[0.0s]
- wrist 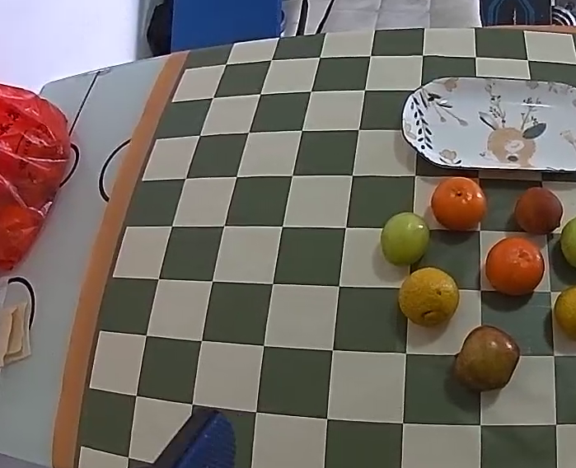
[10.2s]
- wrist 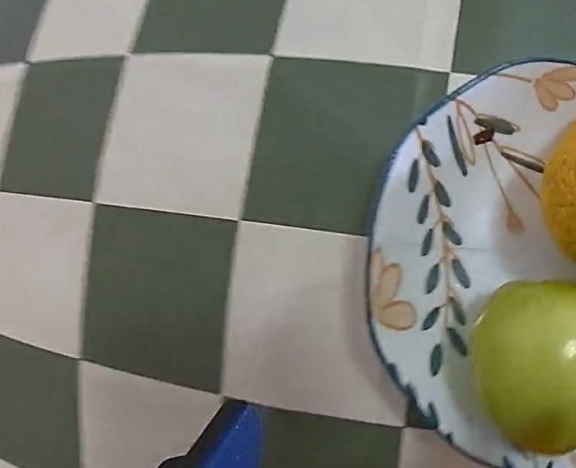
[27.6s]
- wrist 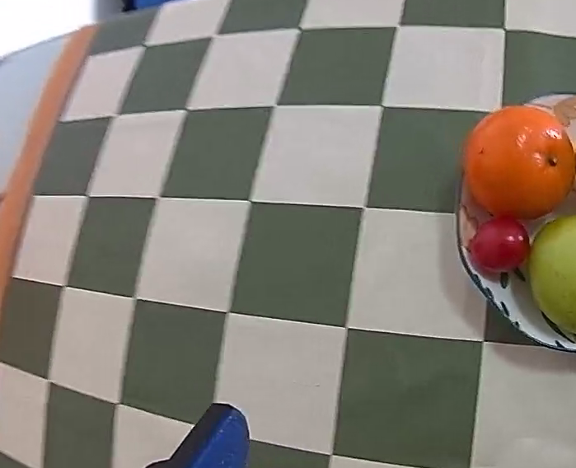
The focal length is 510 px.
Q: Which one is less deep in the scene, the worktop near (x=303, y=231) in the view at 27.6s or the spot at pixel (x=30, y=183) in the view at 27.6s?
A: The worktop near (x=303, y=231) in the view at 27.6s
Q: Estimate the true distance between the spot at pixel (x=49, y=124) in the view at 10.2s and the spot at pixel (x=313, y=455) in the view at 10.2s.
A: 21.5 centimetres
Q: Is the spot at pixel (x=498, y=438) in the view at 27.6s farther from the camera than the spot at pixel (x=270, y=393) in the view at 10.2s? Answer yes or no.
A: Yes
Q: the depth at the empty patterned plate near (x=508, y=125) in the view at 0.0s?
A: 61.2 centimetres
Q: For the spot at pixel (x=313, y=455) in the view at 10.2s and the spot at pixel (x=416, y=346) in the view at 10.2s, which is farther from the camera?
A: The spot at pixel (x=313, y=455) in the view at 10.2s
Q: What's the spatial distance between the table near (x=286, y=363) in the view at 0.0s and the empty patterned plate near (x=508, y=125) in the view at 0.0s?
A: 41.4 centimetres
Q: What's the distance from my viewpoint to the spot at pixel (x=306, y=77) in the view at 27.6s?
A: 36.7 centimetres
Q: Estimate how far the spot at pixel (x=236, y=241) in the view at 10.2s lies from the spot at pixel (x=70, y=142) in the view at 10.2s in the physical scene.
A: 11.2 centimetres
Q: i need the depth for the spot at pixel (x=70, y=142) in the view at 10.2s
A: 24.8 centimetres
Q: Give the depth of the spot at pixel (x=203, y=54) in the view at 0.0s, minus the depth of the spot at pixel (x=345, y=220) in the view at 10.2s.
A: 63.8 centimetres
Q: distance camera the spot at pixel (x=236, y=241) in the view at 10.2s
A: 21.8 centimetres
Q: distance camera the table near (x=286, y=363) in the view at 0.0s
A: 54.9 centimetres
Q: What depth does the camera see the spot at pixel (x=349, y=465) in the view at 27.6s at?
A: 26.7 centimetres
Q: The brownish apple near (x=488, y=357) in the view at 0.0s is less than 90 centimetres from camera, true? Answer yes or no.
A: Yes
